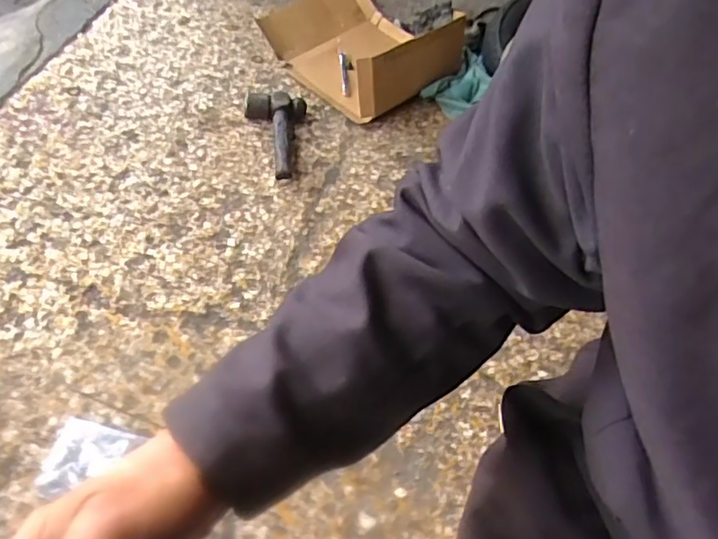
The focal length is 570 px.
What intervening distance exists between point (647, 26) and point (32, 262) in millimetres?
885

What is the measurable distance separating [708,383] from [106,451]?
0.666 metres

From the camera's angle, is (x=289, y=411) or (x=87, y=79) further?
(x=87, y=79)

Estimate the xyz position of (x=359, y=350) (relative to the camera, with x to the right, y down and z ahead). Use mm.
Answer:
(-1, 41, 291)

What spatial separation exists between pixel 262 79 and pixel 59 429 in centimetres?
79.9

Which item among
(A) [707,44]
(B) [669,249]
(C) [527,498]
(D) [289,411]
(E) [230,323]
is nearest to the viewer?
(A) [707,44]

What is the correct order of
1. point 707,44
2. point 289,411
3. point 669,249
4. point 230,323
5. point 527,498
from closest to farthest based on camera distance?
point 707,44 → point 669,249 → point 289,411 → point 527,498 → point 230,323

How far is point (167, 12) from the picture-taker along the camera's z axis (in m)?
1.270

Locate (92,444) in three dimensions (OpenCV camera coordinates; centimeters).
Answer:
(-33.4, 21.9, 67.6)

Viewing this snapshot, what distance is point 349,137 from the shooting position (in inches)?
43.48

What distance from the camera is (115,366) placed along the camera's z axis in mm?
740

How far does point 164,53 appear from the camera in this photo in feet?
3.867

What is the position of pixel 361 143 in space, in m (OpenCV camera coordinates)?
(0.000, -0.242, 1.095)

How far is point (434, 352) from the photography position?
1.033 ft

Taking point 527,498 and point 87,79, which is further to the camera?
point 87,79

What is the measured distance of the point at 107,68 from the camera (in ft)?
3.683

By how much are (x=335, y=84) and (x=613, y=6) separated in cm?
110.7

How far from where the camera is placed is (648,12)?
15.4 centimetres

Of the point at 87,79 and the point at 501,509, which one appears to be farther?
the point at 87,79

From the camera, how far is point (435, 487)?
0.718 meters

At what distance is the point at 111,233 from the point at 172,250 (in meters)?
0.108

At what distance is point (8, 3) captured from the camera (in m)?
1.514

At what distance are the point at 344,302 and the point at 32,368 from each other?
0.608 meters
